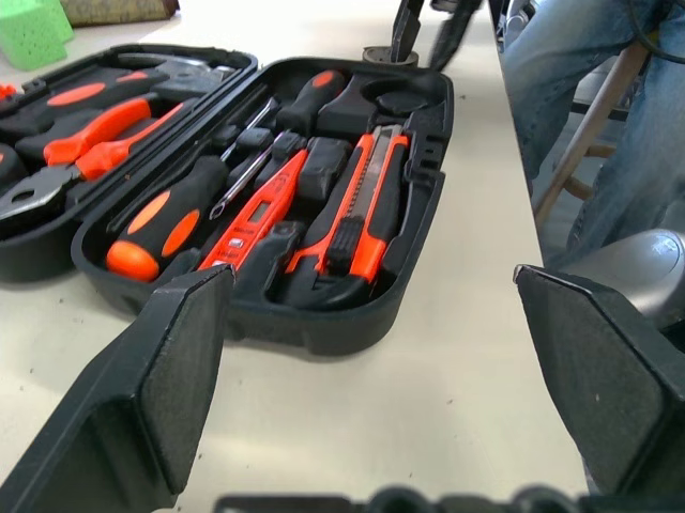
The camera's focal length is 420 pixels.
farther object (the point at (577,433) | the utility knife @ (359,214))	The utility knife @ (359,214)
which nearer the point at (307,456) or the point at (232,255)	The point at (307,456)
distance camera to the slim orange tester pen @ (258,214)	195 mm
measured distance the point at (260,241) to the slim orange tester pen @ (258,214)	20 mm
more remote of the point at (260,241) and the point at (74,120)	The point at (74,120)
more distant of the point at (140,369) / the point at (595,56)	The point at (595,56)
